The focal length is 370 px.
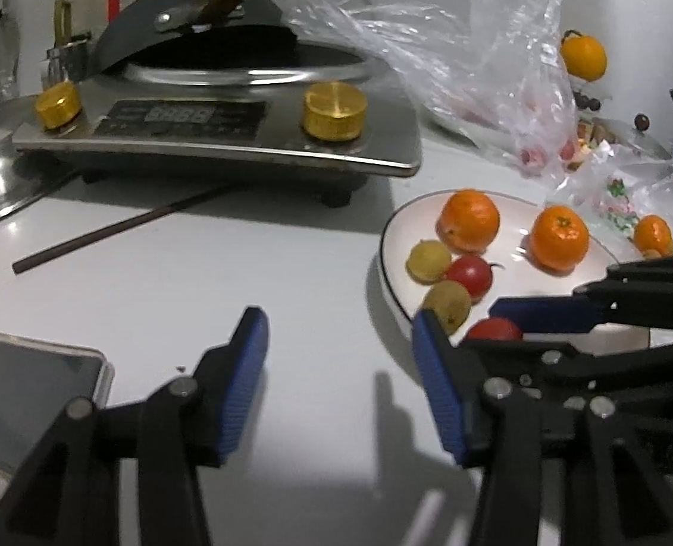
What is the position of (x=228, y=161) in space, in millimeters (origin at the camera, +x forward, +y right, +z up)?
(211, -67, 68)

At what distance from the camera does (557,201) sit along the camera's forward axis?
0.296 metres

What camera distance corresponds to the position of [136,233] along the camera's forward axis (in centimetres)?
22.6

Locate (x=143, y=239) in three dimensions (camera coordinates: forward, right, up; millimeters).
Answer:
(223, -131, 20)

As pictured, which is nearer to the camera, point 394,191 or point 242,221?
point 242,221

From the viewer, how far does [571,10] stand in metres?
0.480

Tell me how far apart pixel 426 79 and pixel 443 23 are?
0.401ft

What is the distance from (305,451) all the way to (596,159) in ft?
1.202

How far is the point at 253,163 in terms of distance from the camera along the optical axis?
21.1cm

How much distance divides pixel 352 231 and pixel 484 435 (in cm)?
19.7

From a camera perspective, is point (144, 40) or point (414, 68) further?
point (414, 68)

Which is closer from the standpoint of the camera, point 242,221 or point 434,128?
point 242,221

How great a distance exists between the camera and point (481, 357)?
137 mm

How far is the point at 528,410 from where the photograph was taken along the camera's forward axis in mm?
70

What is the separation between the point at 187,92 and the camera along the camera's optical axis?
23.1cm

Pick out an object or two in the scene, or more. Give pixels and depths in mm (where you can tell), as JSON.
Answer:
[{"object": "tomato", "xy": [488, 332]}, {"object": "dark chopstick", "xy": [125, 224], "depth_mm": 228}, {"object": "phone", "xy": [0, 387]}, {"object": "plate", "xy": [512, 283], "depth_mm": 216}]

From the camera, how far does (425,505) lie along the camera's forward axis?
0.121 meters

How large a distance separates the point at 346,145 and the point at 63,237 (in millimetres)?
214
